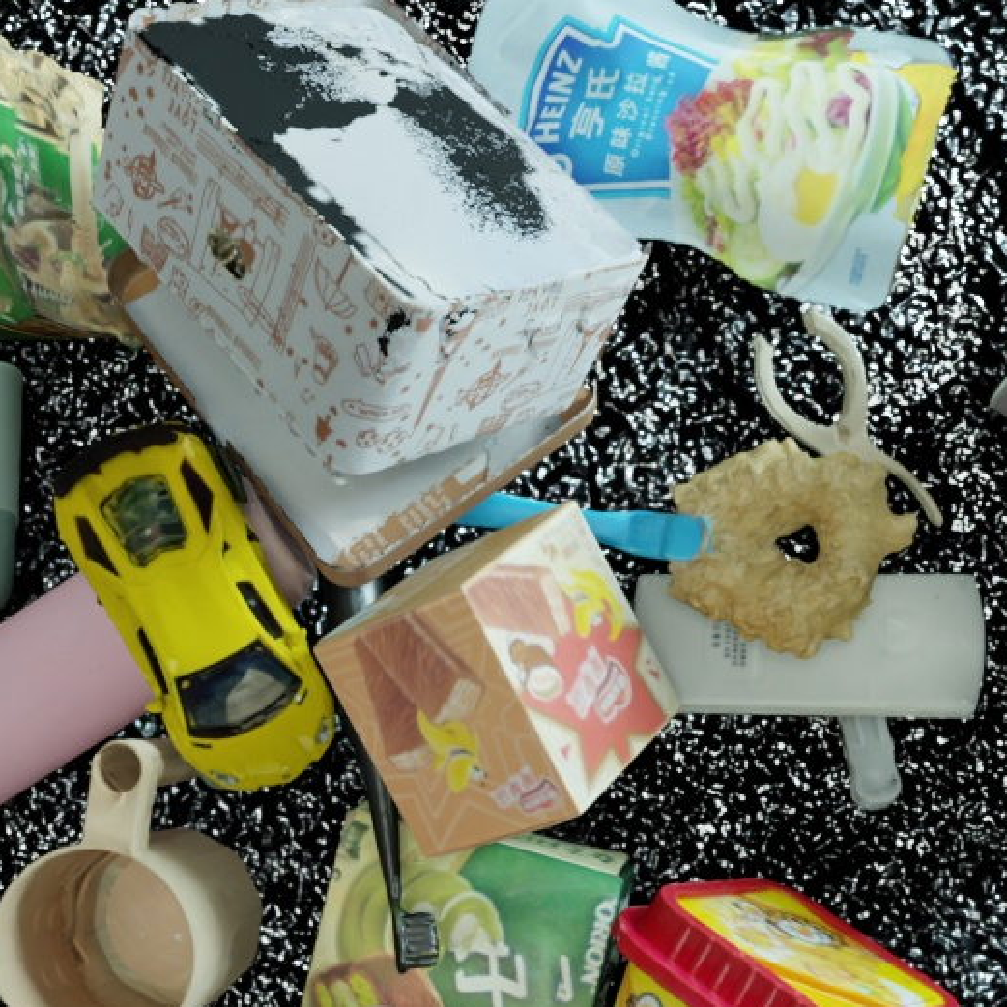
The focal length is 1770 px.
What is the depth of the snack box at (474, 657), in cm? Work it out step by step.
Edges: (370, 756), (636, 615)
Actual span ≈ 11.4 cm
Span in the image = sqrt((636 - 370)^2 + (756 - 615)^2) = 301 px
Distance = focal length * actual span / span in the image = 1770 * 11.4 / 301 = 67.0 cm
